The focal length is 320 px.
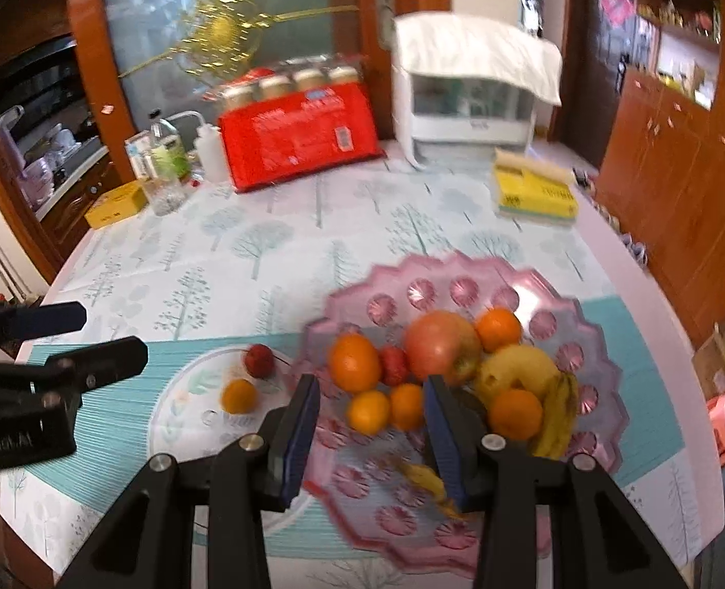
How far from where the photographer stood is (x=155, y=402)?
0.284 m

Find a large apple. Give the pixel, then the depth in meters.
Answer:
(439, 345), 0.243 meters

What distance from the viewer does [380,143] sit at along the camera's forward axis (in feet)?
2.129

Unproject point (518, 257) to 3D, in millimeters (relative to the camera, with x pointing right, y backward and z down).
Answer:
(211, -389, -50)

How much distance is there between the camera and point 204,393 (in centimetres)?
29.3

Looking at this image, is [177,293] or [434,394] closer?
[434,394]

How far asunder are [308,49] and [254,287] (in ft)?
1.828

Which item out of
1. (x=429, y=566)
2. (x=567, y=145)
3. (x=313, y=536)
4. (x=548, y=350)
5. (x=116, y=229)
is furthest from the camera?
(x=567, y=145)

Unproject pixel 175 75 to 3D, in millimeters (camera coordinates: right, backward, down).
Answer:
(-450, -516, -523)

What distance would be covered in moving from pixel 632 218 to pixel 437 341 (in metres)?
2.066

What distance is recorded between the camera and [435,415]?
97 mm

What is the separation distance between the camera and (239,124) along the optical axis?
1.537 ft

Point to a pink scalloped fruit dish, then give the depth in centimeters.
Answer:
(583, 324), 23.6 centimeters

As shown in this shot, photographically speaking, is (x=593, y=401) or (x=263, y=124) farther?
(x=263, y=124)

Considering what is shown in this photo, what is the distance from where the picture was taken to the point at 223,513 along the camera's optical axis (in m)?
0.051

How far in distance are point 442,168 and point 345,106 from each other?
21.7 cm

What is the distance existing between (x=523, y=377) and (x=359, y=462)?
142 millimetres

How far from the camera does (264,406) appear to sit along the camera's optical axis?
28.2cm

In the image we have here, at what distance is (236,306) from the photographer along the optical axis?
0.368 m
